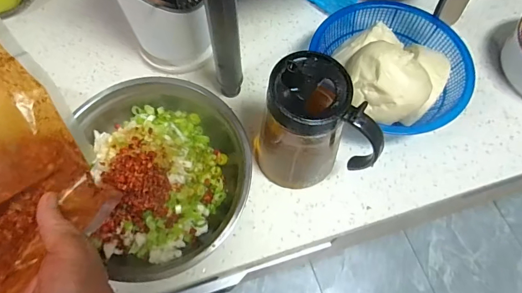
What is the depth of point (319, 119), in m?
0.348
